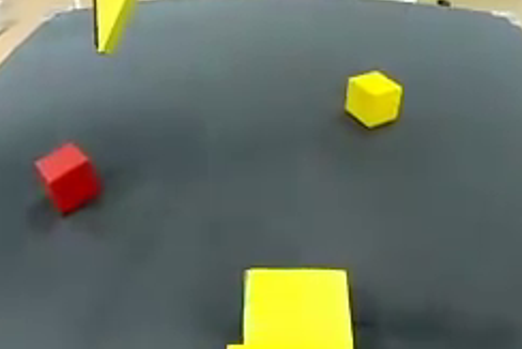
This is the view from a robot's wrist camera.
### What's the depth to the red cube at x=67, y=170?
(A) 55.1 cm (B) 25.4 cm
(B)

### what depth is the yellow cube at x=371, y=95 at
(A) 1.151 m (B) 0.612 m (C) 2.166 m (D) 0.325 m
(D)

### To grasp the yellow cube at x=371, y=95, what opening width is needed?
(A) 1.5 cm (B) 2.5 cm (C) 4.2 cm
(C)

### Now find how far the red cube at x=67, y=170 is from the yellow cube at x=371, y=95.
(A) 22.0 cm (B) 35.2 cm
(A)

